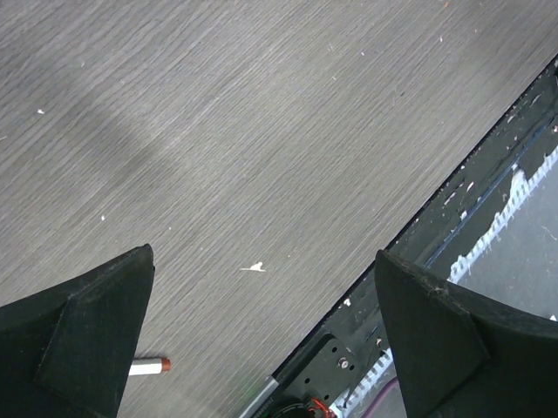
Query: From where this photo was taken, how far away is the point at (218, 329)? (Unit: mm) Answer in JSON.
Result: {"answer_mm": 312}
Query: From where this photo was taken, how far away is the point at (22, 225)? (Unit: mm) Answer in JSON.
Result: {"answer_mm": 222}
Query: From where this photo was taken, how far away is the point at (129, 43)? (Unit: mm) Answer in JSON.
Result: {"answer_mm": 226}
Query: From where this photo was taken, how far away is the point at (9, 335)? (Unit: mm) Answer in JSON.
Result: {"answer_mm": 69}
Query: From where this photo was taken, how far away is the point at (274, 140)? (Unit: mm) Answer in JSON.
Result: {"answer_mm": 292}
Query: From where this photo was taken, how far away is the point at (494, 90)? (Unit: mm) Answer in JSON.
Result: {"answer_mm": 410}
